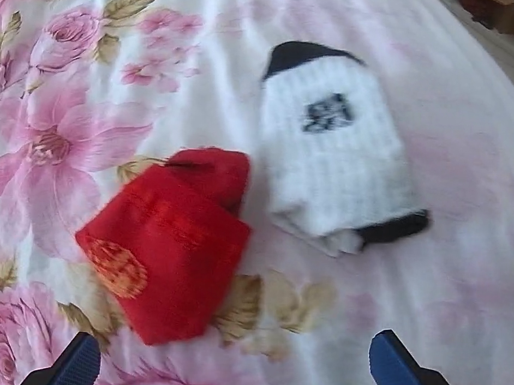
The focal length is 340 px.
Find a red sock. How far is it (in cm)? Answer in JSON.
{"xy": [166, 245], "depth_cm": 14.2}
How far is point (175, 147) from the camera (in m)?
0.185
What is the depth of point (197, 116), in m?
0.189
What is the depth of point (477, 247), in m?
0.157
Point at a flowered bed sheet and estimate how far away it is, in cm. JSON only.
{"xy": [72, 41], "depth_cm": 21.9}
